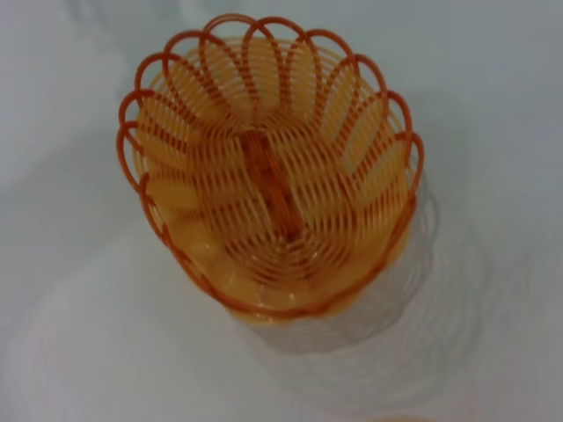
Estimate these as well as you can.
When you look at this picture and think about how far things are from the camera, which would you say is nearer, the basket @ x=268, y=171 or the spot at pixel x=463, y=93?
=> the basket @ x=268, y=171
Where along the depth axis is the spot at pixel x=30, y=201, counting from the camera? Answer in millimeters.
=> 315 mm
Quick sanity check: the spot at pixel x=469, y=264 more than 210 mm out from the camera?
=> yes
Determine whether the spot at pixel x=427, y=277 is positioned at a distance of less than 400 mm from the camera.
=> yes
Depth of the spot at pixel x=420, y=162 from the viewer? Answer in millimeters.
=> 308 mm
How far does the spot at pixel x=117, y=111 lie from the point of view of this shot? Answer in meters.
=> 0.355 m
